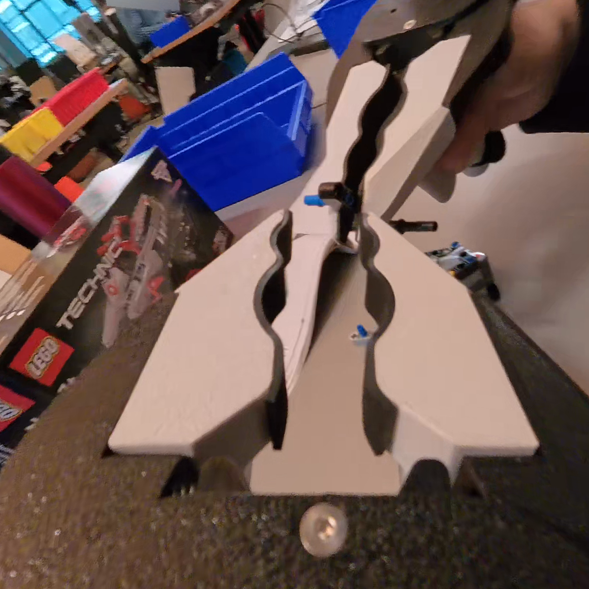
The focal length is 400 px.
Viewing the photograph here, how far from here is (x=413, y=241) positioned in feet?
1.119

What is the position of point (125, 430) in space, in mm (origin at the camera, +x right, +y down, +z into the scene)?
(-27, 22, 71)

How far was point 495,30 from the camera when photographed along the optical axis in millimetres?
148

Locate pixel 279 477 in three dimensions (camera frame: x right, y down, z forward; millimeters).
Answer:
(-7, 118, 278)

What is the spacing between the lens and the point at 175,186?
43.6 centimetres

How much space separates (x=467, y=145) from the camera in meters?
0.198

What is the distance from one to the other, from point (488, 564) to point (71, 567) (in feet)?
0.162

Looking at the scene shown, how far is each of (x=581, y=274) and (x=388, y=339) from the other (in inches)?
9.21

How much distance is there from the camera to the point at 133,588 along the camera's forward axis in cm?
5.0

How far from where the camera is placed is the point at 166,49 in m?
2.889

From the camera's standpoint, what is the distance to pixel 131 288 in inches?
14.26

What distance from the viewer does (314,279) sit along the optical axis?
13.06 inches

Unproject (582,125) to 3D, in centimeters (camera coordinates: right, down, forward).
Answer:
(18.2, -10.7, 22.5)

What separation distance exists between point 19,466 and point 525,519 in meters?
0.074

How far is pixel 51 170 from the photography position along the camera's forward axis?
1.828 m

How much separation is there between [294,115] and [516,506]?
564 mm

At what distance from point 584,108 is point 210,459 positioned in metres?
0.274
